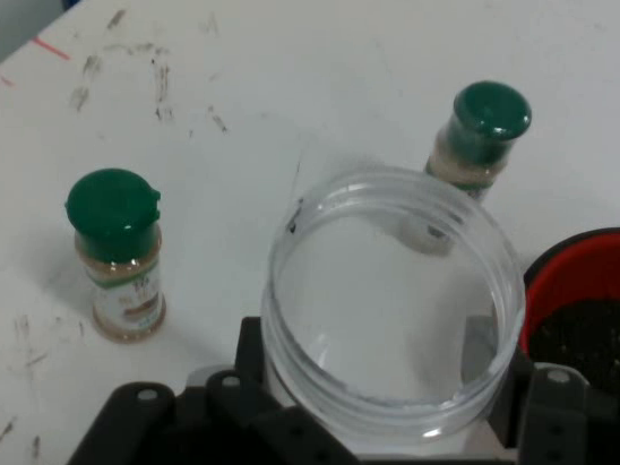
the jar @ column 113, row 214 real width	1.3 inches
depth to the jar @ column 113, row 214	11.0 inches
